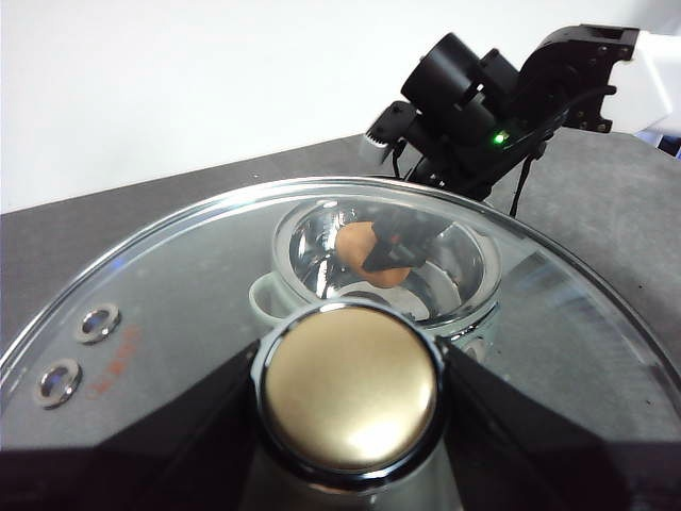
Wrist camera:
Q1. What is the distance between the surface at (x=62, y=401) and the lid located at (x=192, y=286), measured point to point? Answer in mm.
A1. 56

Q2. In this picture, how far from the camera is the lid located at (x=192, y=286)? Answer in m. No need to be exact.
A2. 0.19

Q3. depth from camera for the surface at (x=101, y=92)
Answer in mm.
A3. 677

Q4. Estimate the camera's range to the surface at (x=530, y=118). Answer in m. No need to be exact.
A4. 0.35

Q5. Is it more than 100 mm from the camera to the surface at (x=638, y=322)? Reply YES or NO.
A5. YES

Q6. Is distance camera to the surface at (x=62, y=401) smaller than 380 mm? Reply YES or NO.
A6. YES

